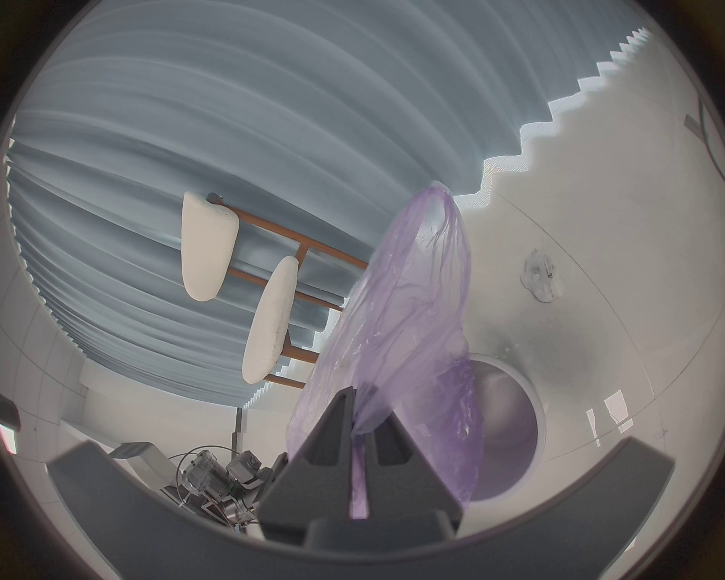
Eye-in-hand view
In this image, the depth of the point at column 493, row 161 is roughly 544 millimeters.
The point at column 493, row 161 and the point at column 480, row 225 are 271 millimeters apart.
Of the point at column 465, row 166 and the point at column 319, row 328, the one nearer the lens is the point at column 465, row 166.
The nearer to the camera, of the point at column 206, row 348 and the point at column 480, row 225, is the point at column 480, row 225.
